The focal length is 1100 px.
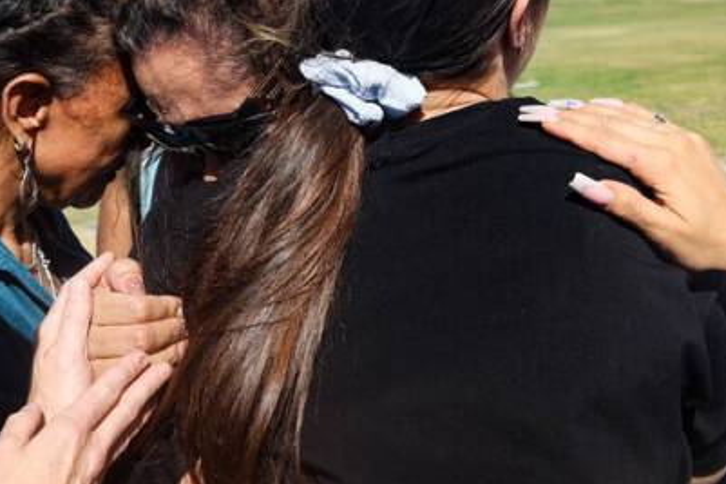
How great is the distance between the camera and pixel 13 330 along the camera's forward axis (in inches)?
98.7

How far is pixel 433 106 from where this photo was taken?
5.90 feet

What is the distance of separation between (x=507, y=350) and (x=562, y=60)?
23.7 meters

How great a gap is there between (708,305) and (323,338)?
62 cm

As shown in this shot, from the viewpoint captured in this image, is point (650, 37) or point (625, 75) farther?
point (650, 37)

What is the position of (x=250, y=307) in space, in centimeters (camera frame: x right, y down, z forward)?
(-18, 10, 177)

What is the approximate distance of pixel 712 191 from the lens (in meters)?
1.75

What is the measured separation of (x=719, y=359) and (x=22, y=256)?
181cm

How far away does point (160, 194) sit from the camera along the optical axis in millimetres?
2770

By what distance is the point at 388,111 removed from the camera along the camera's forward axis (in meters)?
1.75

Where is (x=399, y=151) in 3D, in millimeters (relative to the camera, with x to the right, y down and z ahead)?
(58, -144, 1734)

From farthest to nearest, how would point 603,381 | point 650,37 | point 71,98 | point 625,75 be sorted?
point 650,37
point 625,75
point 71,98
point 603,381

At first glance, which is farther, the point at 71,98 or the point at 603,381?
the point at 71,98

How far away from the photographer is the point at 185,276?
200 cm

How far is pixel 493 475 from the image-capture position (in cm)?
166

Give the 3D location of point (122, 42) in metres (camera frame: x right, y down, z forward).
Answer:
(-0.56, -0.47, 2.57)

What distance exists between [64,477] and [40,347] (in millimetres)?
313

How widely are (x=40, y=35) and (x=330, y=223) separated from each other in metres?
1.14

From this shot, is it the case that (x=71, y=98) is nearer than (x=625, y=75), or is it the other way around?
(x=71, y=98)

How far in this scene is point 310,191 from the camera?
1759mm

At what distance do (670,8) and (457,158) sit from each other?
161 ft

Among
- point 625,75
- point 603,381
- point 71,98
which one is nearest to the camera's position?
point 603,381

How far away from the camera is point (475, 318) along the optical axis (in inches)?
65.0
